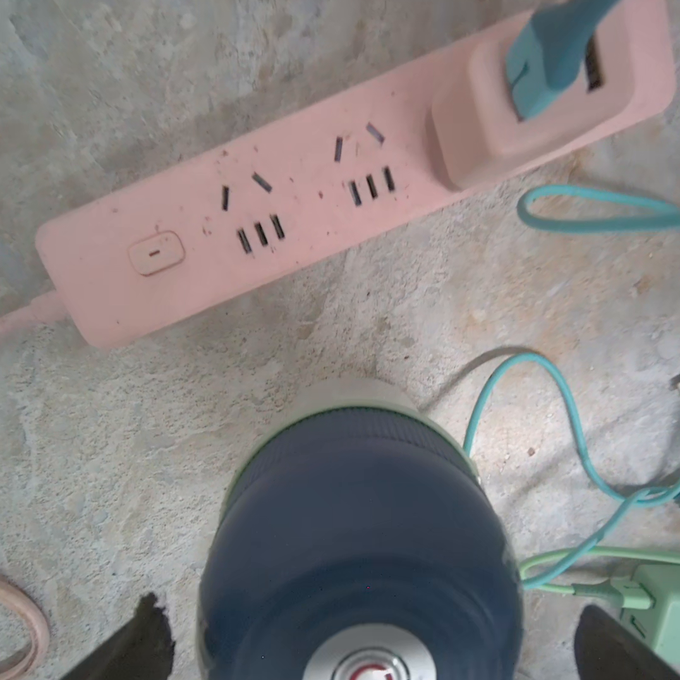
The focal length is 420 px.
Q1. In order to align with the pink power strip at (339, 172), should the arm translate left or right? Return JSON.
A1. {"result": "left"}

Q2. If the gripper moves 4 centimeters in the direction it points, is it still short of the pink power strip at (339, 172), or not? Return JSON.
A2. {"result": true}

